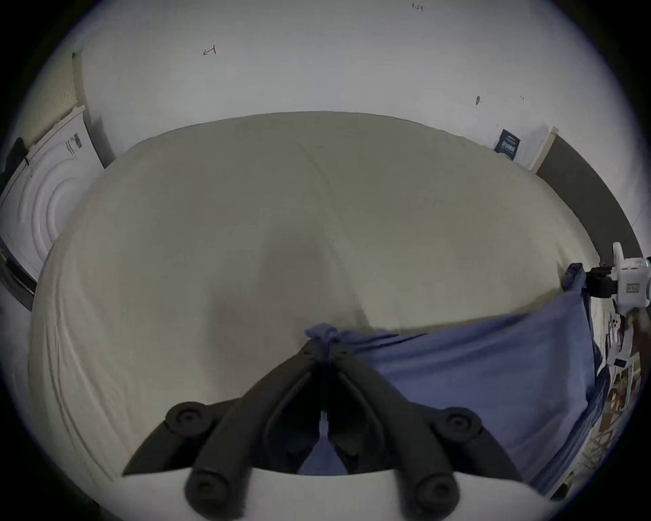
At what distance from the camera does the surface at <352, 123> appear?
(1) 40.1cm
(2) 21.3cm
(1) 40.1cm

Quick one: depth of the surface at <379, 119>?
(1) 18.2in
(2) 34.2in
(1) 18.2in

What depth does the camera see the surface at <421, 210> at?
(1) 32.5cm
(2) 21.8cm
(2) 21.8cm

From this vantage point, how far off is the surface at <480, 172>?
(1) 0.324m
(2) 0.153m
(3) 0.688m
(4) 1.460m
(1) 0.324m

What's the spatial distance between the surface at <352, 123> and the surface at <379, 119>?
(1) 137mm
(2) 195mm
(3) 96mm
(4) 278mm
(1) 137mm

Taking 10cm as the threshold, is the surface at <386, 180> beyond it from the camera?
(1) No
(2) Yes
(2) Yes

